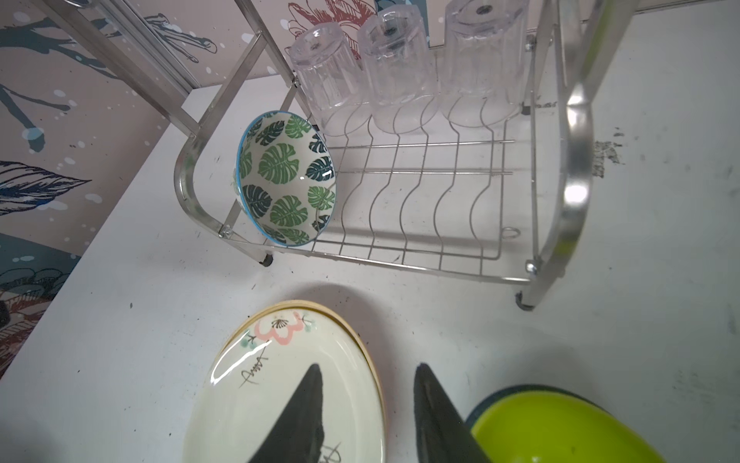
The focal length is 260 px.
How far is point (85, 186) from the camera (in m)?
0.549
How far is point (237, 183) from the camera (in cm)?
22.0
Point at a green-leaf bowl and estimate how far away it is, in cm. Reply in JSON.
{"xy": [283, 172], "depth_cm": 30.4}
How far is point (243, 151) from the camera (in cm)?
23.6
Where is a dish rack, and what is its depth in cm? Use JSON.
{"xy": [417, 217], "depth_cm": 31.3}
